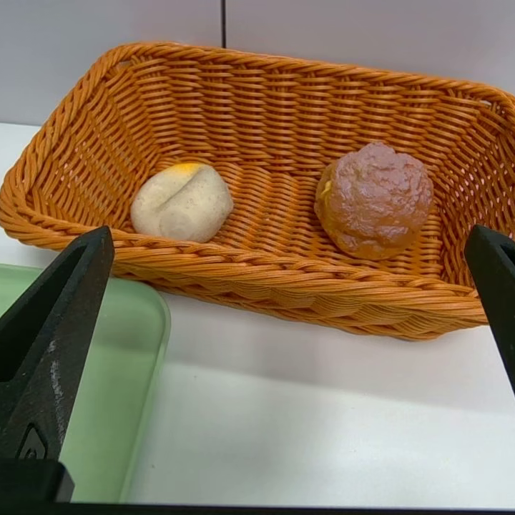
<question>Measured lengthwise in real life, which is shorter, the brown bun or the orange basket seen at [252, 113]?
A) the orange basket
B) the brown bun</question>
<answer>B</answer>
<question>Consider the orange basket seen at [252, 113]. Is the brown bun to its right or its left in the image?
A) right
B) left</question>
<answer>A</answer>
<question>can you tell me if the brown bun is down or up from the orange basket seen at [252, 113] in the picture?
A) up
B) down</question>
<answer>B</answer>
